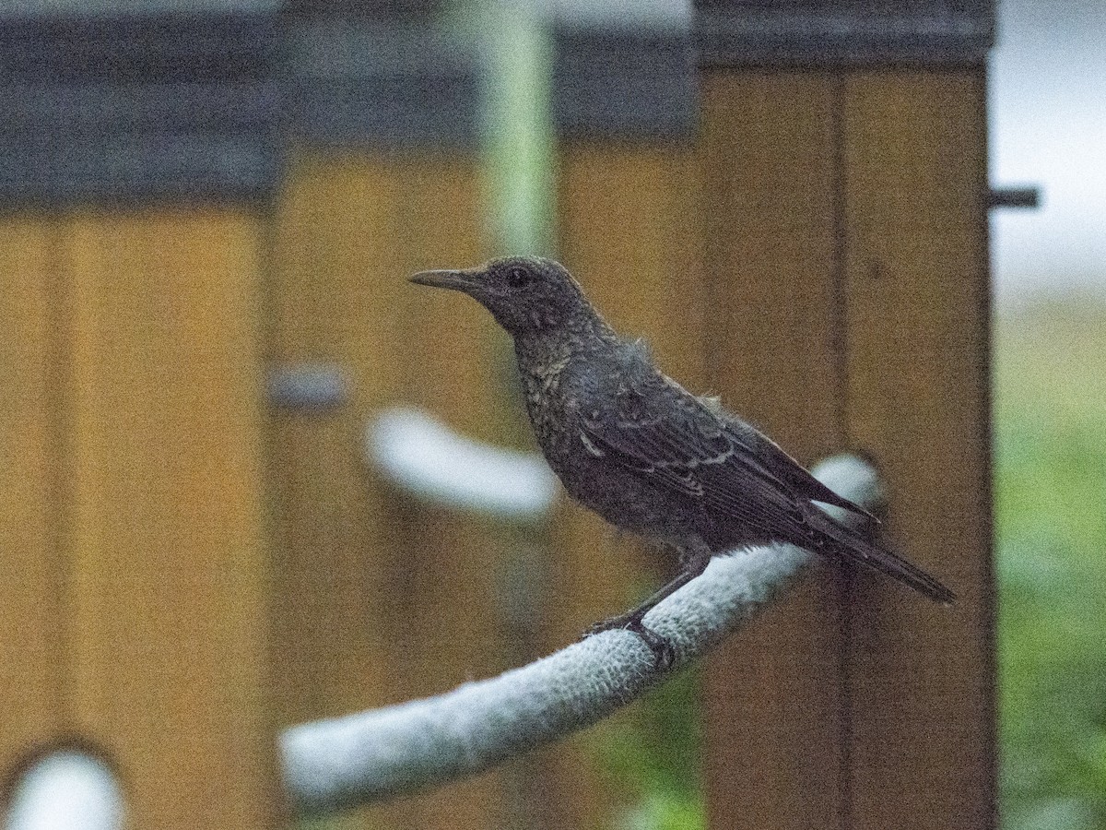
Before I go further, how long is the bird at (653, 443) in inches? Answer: 8.3
